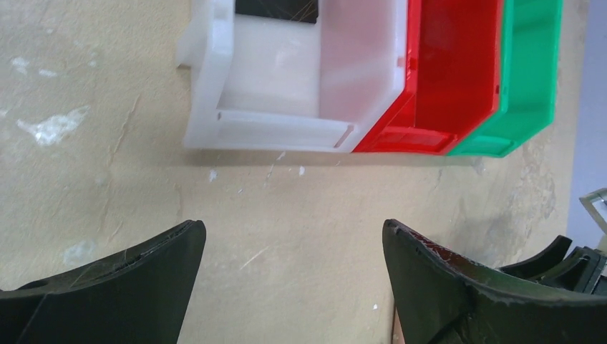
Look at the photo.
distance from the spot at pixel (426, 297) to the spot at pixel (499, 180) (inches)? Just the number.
16.1
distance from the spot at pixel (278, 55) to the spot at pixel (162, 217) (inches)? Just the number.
5.5
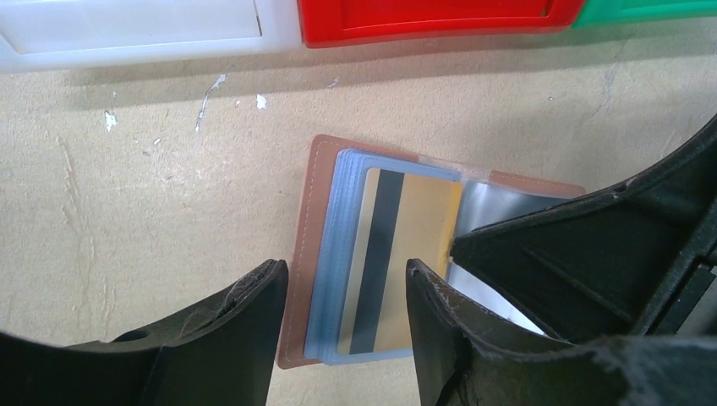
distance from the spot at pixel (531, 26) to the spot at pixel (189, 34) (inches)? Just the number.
5.6
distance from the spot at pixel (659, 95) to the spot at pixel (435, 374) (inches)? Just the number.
8.4
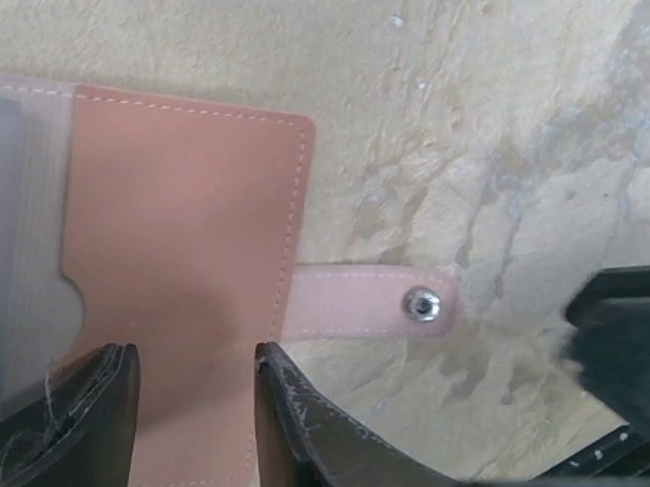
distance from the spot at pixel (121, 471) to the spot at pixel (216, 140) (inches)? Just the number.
3.1
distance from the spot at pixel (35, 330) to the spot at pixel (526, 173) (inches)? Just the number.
6.3
